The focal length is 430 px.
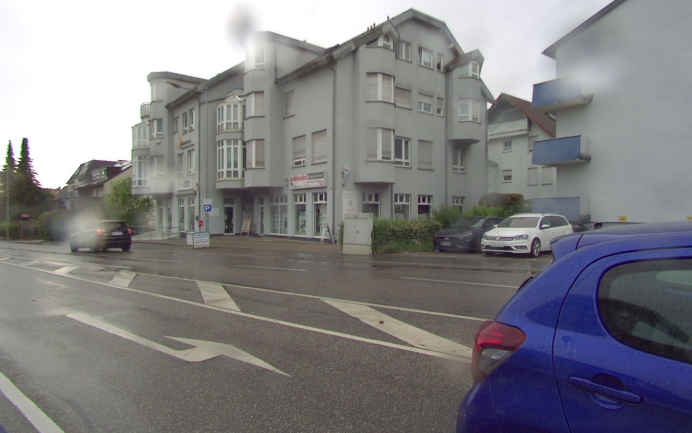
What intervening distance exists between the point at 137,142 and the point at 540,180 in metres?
33.9

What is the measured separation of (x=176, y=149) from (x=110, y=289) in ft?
80.6

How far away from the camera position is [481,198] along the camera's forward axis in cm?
2718

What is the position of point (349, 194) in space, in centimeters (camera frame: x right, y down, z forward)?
(18, -110, 2248)

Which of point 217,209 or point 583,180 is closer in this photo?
point 583,180

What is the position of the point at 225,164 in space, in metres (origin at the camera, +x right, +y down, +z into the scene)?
(-7.70, -3.21, 26.99)

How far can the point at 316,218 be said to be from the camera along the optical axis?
2401cm

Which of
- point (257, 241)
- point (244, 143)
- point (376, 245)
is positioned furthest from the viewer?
point (244, 143)

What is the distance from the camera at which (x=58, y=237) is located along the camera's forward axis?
125 feet

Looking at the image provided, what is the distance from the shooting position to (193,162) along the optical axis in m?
29.8

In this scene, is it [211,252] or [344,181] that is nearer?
[211,252]

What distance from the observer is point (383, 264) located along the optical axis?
13.8 m

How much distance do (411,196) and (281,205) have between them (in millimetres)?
7976

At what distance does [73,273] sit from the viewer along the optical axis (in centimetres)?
1227

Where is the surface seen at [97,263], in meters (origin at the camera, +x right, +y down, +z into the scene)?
(-9.53, 1.74, 16.10)

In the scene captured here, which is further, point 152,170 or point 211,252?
point 152,170

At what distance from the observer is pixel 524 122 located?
126ft

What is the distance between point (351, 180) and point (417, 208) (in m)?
5.37

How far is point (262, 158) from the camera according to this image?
83.8 ft

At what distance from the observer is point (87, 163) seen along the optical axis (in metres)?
72.5

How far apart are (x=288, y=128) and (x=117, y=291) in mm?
17828

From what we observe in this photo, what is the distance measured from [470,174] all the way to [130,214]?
3099cm

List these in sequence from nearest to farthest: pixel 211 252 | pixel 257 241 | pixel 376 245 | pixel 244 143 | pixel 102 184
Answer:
pixel 376 245, pixel 211 252, pixel 257 241, pixel 244 143, pixel 102 184
